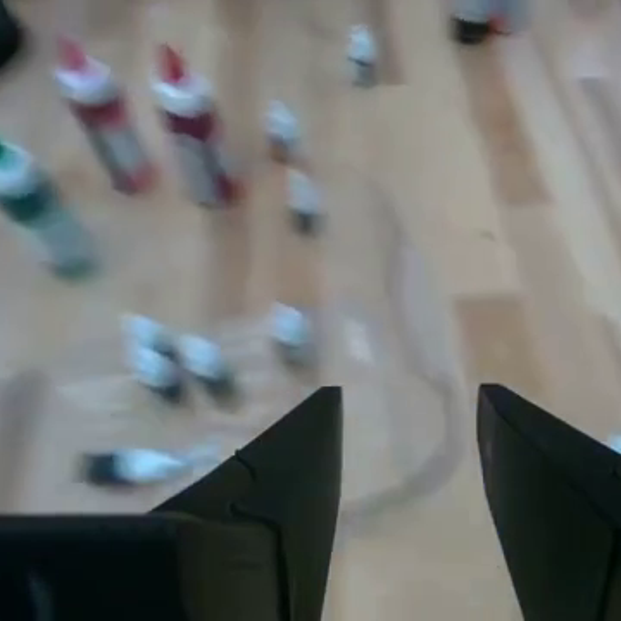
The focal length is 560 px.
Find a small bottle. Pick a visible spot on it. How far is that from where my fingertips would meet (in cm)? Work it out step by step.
Where the fingertips would meet: at (415, 413), depth ≈ 11.0 cm
Small bottle: at (16, 181), depth ≈ 31.7 cm
Ahead = object depth - fingertip depth = 31.7 - 11.0 = 20.7 cm
Right of the fingertips ≈ -20.9 cm
Down from the fingertips ≈ -9.6 cm
Straight-line distance = sqrt(ahead^2 + right^2 + down^2) = sqrt(20.7^2 + (-20.9)^2 + (-9.6)^2) = 30.9 cm
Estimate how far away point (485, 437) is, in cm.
9.9
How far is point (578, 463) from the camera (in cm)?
7.3
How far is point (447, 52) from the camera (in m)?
0.52
